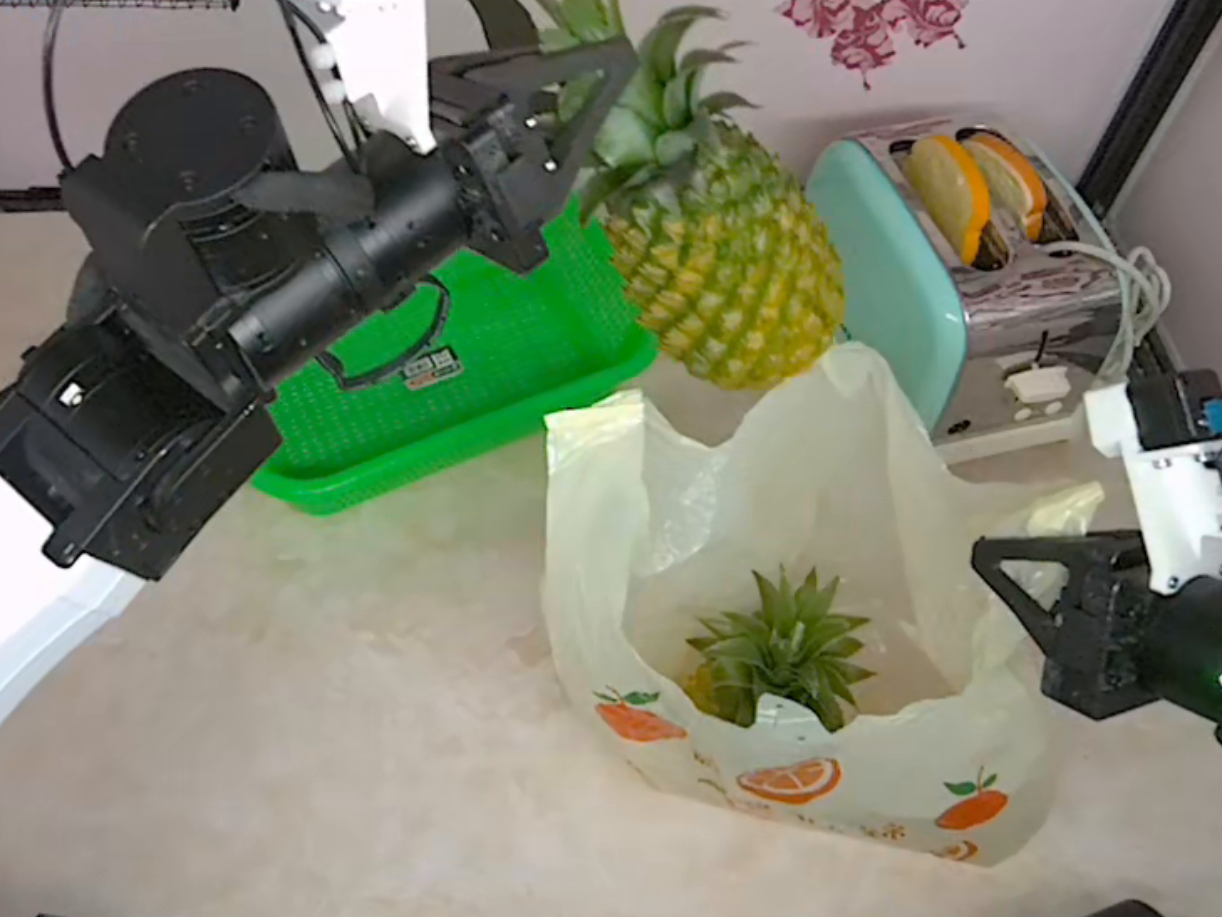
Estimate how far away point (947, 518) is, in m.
1.00
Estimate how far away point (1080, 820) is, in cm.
84.6
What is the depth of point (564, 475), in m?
0.64
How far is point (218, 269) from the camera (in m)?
0.40
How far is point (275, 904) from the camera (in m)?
0.82
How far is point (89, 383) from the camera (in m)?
0.43
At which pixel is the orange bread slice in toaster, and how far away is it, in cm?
(1018, 183), 96.6 cm
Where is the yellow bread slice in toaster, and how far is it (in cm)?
(947, 180), 96.5 cm
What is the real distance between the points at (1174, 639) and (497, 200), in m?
0.34
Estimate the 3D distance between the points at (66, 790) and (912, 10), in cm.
97.0
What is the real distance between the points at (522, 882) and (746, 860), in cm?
15.4
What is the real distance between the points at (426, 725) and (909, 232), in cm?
52.9
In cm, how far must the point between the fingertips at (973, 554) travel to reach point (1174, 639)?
11.7
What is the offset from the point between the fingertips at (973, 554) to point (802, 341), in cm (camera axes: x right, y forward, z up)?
-10.0, -5.0, 10.9
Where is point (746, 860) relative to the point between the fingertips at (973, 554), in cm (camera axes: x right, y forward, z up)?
-6.5, 21.4, -25.2
